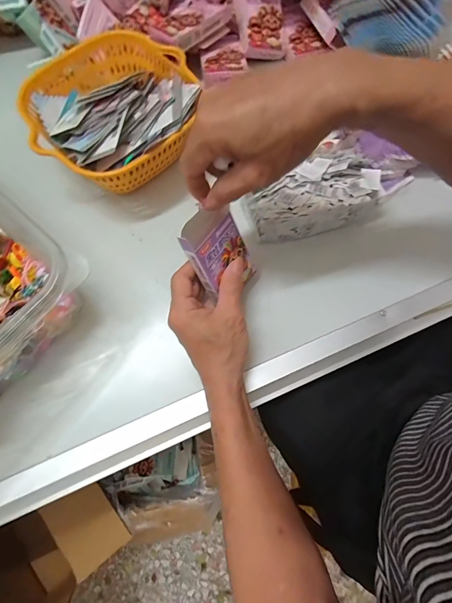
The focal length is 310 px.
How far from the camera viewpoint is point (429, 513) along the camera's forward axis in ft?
0.821

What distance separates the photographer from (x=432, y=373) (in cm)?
43.9

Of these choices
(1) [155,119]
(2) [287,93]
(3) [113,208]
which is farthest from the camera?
(3) [113,208]

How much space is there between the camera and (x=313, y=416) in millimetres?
417

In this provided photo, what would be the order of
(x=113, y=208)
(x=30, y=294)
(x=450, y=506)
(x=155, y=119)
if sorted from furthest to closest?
(x=113, y=208) → (x=155, y=119) → (x=30, y=294) → (x=450, y=506)

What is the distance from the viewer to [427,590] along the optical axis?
7.94 inches

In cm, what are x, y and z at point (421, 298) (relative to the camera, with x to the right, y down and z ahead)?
(25.0, -0.3, 40.3)

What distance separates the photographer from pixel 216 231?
1.040 feet

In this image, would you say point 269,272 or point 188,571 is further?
point 188,571

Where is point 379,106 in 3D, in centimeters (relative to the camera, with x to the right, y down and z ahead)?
(9.9, -12.6, 20.4)

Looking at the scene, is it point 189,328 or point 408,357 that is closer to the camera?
point 189,328

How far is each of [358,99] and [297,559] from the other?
13.65 inches

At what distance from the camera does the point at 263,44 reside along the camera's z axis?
48.8 centimetres

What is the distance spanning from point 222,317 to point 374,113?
0.670 ft

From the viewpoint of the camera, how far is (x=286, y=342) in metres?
0.378

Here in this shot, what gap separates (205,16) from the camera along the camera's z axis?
44.6 cm

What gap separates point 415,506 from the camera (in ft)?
0.852

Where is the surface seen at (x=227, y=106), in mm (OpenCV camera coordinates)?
(1, -130, 210)

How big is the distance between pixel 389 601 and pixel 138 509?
0.523 meters

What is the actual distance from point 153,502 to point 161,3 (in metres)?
0.932

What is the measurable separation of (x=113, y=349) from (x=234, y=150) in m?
0.276

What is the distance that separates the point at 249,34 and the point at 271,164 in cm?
40.4

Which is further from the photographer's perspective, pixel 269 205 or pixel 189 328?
pixel 269 205
